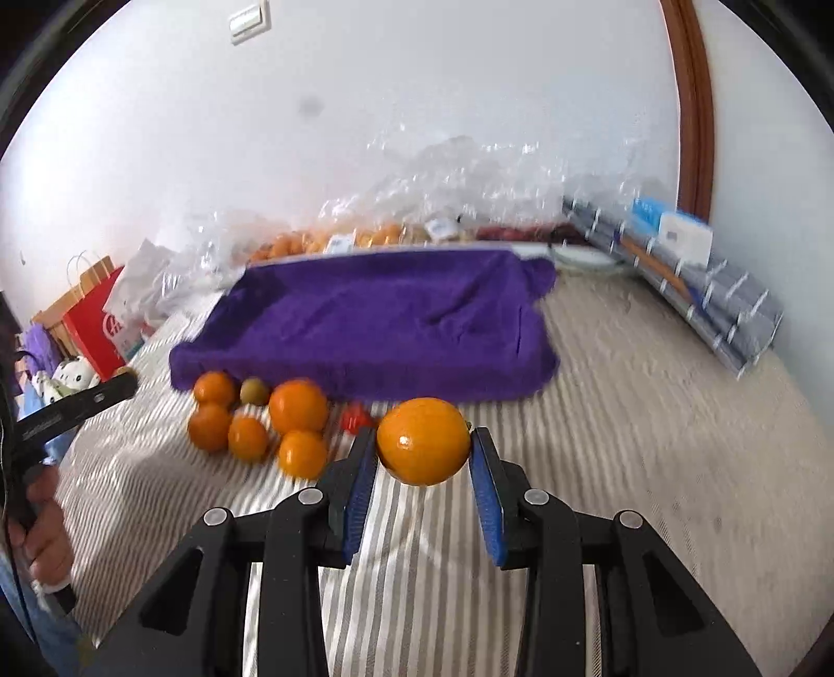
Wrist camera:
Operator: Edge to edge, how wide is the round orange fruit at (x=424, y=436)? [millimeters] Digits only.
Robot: 32
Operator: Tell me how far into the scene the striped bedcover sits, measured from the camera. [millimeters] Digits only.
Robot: 188
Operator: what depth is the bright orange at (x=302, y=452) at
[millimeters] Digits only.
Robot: 180
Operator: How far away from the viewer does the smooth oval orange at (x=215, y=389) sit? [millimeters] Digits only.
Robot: 233
